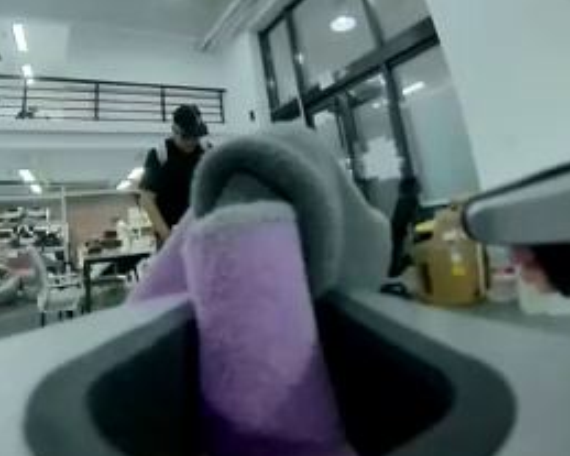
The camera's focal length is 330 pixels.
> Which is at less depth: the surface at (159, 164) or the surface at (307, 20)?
surface at (159, 164)
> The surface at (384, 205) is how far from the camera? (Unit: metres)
4.23
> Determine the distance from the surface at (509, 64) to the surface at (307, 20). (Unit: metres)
3.39
